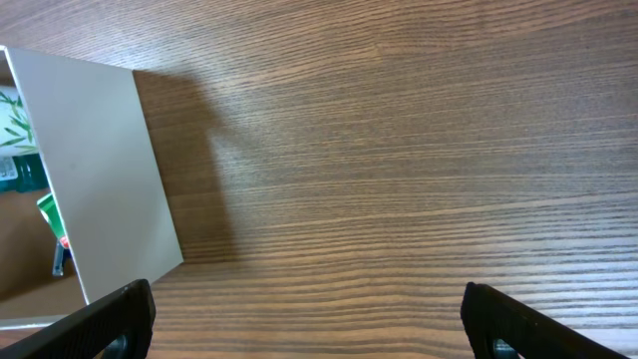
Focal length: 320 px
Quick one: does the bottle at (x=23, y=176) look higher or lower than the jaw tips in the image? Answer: Higher.
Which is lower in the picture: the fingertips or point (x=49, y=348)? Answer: Point (x=49, y=348).
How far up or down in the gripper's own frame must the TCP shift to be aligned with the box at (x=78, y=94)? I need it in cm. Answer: Up by 3.0 centimetres.
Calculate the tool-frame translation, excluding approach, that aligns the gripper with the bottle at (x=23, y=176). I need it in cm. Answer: Left by 26.5 centimetres, down by 4.7 centimetres.
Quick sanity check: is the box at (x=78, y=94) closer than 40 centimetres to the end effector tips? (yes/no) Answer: Yes.
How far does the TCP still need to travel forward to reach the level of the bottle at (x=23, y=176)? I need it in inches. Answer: 7.5 inches.
